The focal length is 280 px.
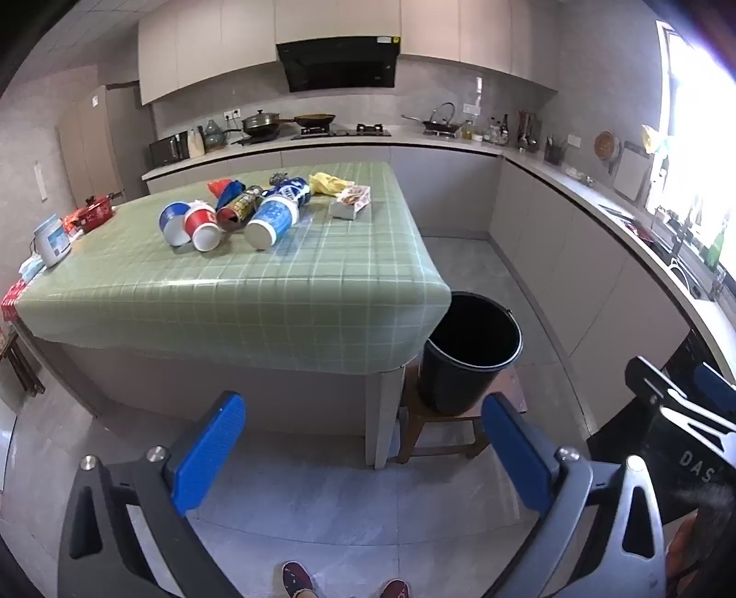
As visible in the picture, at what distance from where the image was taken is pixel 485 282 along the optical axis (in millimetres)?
1751

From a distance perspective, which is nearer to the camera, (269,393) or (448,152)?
(269,393)

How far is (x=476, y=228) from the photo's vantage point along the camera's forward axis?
210.0 cm

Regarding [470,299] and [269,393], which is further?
[269,393]

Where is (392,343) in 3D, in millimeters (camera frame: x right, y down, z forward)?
(47, 43, 398)

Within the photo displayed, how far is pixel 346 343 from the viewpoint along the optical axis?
393 millimetres

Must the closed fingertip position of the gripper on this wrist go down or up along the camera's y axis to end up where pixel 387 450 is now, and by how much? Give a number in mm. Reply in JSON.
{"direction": "down", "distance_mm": 398}

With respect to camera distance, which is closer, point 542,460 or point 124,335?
point 542,460

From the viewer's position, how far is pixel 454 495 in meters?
0.85

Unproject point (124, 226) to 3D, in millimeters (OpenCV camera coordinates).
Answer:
(-727, -272, 613)

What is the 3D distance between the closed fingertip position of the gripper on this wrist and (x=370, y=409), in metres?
0.53

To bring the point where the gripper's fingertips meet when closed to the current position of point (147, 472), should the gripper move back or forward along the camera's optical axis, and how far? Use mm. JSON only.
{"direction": "back", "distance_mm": 73}

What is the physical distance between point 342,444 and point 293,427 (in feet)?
0.67

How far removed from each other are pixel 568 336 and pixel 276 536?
1.62 meters

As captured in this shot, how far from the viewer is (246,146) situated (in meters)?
1.76

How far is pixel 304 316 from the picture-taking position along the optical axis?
0.37 m

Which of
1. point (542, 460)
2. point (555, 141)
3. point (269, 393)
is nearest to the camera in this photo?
point (542, 460)

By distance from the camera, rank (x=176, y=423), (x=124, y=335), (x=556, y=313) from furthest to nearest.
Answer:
(x=556, y=313) → (x=176, y=423) → (x=124, y=335)

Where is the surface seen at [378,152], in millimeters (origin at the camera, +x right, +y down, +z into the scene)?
(137, -1114, 1710)

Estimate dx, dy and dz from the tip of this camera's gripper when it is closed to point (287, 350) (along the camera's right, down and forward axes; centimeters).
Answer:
(-10.6, 1.9, 27.2)

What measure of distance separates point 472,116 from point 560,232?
4.764 feet

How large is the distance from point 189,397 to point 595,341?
176.4cm

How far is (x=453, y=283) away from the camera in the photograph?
1.75 m

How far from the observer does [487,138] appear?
6.107 feet

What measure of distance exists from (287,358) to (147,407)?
1.20m

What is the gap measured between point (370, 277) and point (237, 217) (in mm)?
297

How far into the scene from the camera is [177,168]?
169.0 centimetres
